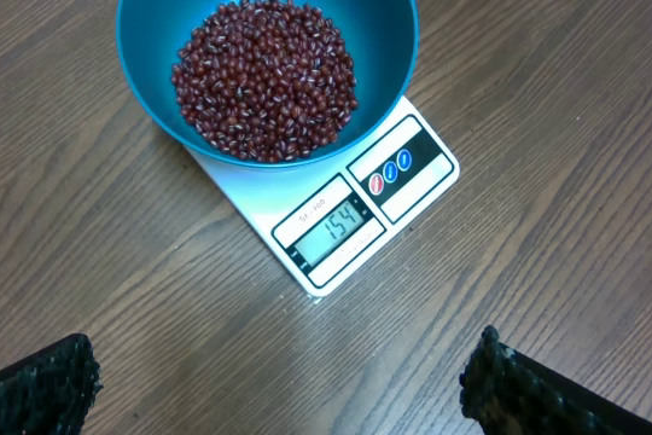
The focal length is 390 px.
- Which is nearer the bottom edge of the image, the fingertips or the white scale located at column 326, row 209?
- the fingertips
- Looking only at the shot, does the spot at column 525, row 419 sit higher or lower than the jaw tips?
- lower
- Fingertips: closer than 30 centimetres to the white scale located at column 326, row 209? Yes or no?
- yes
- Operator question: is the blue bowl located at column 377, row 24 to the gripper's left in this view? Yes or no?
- no
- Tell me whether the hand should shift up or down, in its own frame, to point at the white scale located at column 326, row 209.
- down
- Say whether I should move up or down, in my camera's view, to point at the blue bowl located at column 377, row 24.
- up
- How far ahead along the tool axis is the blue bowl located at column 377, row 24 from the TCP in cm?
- about 21.4 centimetres
